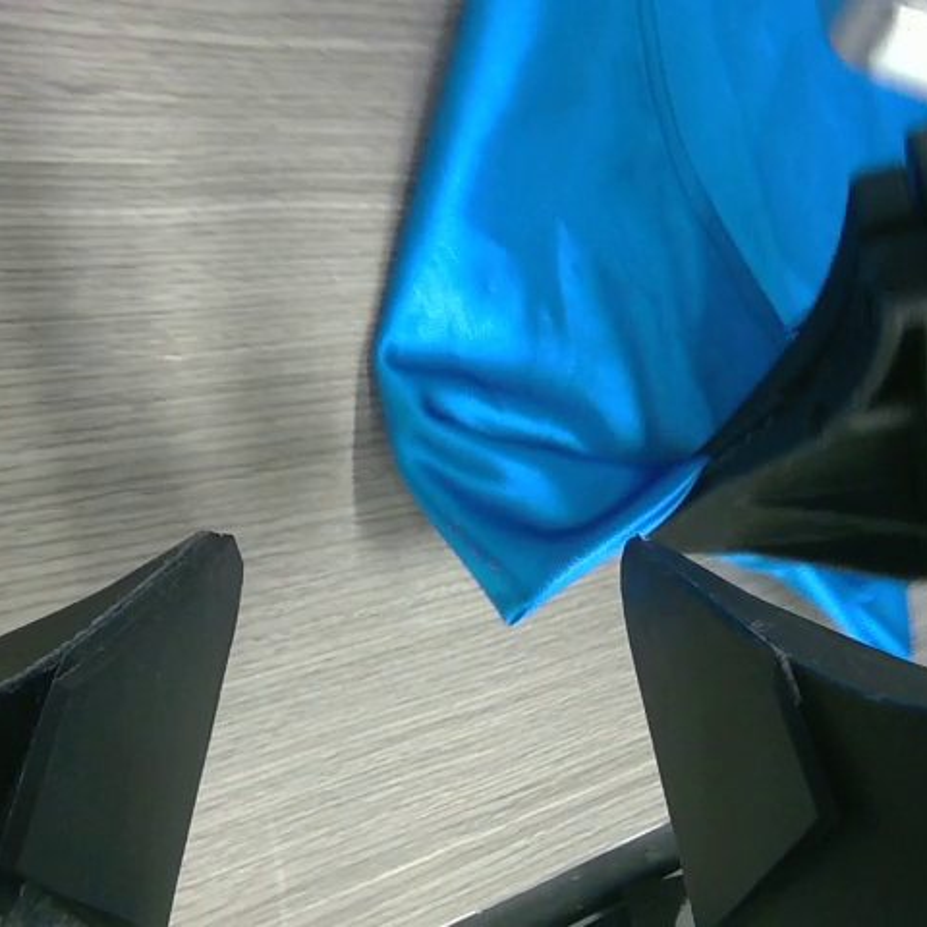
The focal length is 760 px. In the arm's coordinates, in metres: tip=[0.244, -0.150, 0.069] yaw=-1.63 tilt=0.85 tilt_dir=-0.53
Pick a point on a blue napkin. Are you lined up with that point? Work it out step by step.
Blue napkin: at (622, 232)
Where the gripper would land if it went straight down: (328, 508)
Offset right in the image ≈ 0.091 m
Offset up in the image ≈ 0.077 m
Image right, in the arm's axes = (cos(yaw), sin(yaw)) = (cos(-1.63), sin(-1.63)) = (-0.059, -0.998)
Image up, in the arm's axes = (-sin(yaw), cos(yaw)) = (0.998, -0.059)
Move = offset right × image right + offset up × image up = 0.091 × (-0.059, -0.998) + 0.077 × (0.998, -0.059) = (0.071, -0.095) m
New position = tip + move = (0.244, -0.150) + (0.071, -0.095) = (0.315, -0.245) m
Distance to move = √(0.071² + (-0.095)²) = 0.119 m
Lined up (within 0.02 m)? 0.119 ≥ 0.02, so no
